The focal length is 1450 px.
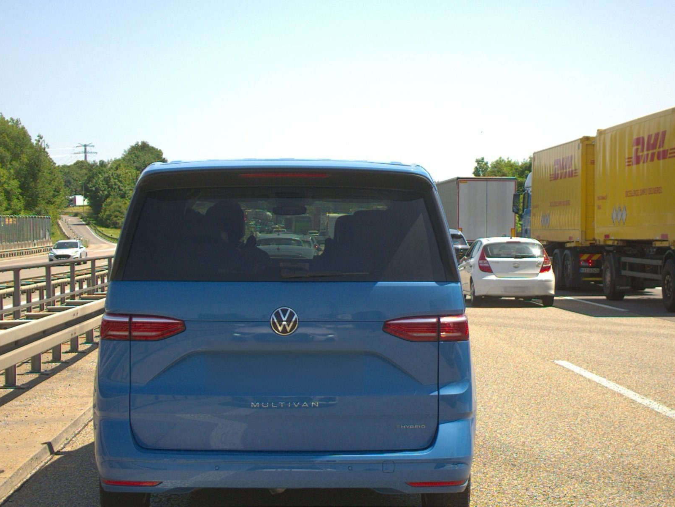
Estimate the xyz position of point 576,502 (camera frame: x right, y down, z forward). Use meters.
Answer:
(1.37, 1.41, 8.31)

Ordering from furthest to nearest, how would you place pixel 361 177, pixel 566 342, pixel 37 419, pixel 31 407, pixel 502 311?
pixel 502 311 → pixel 566 342 → pixel 31 407 → pixel 37 419 → pixel 361 177

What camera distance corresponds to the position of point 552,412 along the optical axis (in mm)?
12519

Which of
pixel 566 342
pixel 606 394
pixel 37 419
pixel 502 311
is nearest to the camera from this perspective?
pixel 37 419

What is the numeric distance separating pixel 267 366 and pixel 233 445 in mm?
407

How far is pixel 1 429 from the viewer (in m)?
10.6

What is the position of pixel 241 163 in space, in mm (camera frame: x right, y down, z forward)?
(-466, -436, 7049)

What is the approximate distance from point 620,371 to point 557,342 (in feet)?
14.6

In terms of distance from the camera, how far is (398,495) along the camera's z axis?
21.8ft

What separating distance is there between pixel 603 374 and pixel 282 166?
941 centimetres

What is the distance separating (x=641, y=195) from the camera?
3171 centimetres

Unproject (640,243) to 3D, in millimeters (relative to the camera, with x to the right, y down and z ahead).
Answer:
(6825, -233, 32675)

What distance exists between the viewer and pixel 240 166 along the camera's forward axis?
23.8 feet

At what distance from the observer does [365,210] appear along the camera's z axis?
22.3 ft

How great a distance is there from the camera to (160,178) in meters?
6.73

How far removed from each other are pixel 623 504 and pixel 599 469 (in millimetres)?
1210

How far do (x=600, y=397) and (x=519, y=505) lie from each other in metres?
5.55

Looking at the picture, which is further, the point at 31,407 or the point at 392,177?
the point at 31,407

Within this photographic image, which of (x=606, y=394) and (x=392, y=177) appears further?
(x=606, y=394)

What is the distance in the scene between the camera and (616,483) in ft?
29.4

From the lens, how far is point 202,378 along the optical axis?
265 inches

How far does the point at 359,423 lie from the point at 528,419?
5.49 meters

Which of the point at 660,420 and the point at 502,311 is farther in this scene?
the point at 502,311
